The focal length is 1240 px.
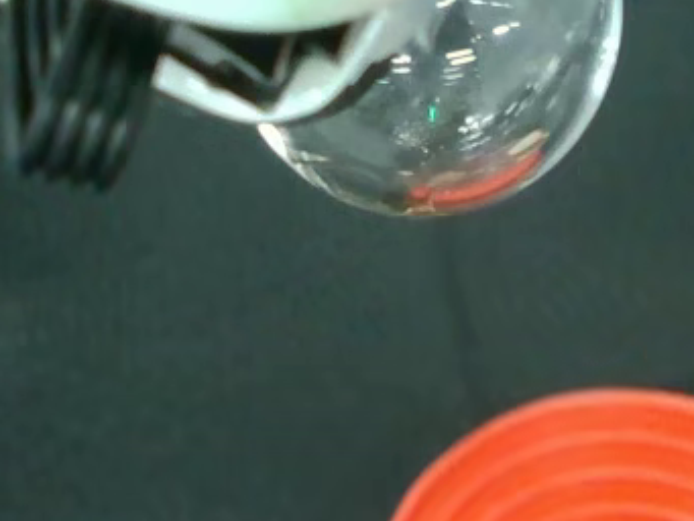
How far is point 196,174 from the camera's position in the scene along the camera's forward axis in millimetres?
333

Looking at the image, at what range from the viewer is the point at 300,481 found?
10.98 inches

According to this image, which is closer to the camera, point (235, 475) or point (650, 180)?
point (235, 475)

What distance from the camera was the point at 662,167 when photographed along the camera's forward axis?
0.323 m

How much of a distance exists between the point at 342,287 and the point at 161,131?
0.072 meters

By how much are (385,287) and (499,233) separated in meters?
0.033

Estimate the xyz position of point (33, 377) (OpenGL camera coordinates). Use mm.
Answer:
(-75, -28, -299)

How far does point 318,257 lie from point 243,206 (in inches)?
1.02

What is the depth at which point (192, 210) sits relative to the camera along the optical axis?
325mm

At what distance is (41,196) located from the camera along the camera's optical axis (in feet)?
1.084

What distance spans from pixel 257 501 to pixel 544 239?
3.91 inches

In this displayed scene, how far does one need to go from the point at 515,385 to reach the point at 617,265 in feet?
0.143

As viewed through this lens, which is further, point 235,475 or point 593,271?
point 593,271

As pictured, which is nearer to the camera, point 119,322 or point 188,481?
point 188,481

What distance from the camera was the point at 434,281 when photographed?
0.308 metres

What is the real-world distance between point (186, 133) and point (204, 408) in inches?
3.35

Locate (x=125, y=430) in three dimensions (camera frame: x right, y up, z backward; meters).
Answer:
(-0.051, -0.040, -0.289)

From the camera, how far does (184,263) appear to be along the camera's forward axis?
0.316 m

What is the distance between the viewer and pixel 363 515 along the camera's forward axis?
10.75 inches

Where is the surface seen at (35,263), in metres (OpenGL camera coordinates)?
(-0.078, -0.001, -0.318)

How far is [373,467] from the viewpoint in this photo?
280mm
